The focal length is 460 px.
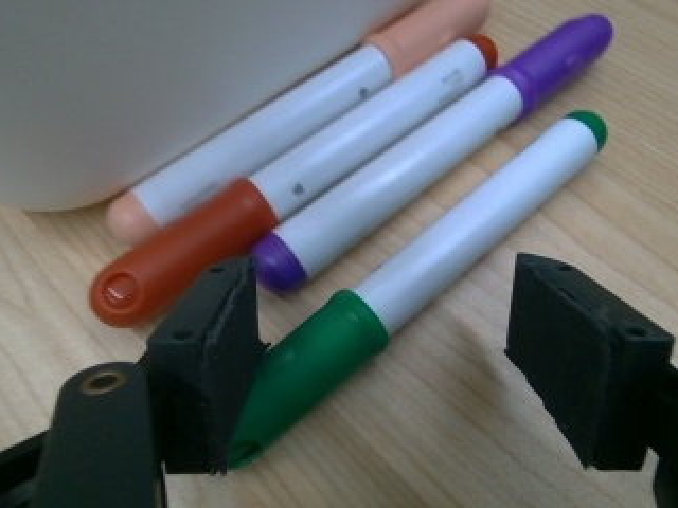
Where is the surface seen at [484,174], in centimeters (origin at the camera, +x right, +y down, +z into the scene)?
(4.3, -2.4, 13.6)

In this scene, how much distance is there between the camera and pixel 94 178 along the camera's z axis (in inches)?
4.31

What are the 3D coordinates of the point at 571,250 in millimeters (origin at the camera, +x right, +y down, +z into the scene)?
(64, -1, 126)

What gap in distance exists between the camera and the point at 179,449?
66 mm

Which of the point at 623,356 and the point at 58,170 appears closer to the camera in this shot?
the point at 623,356

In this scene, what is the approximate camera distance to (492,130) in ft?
0.426

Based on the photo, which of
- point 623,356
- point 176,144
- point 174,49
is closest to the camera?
point 623,356

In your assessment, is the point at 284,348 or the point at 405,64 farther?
the point at 405,64

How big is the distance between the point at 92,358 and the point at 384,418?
0.072m

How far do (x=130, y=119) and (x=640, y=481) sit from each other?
5.49 inches

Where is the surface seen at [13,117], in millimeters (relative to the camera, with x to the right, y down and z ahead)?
(-61, -26, 87)

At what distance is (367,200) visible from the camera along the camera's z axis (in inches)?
4.57

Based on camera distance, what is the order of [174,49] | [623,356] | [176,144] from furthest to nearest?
1. [176,144]
2. [174,49]
3. [623,356]

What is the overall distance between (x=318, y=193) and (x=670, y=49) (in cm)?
13.8

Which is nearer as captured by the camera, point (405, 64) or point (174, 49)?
point (174, 49)

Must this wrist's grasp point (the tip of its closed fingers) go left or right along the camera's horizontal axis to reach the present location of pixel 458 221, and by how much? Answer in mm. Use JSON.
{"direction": "right", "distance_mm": 19}

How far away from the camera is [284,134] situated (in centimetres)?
12.5

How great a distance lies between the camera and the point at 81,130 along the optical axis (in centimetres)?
9.6

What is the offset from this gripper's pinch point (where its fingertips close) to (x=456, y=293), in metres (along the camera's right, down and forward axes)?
(0.021, 0.004, 0.008)

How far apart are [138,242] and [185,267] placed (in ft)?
0.053

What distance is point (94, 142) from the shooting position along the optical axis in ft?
0.330

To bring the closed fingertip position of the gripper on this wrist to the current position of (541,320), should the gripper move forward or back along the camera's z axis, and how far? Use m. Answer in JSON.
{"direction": "back", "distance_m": 0.031}

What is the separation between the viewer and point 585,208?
13.1cm

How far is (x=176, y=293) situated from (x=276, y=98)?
61 millimetres

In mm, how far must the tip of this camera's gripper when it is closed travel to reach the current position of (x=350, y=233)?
14

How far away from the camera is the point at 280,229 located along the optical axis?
11.2 cm

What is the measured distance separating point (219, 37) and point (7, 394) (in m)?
0.097
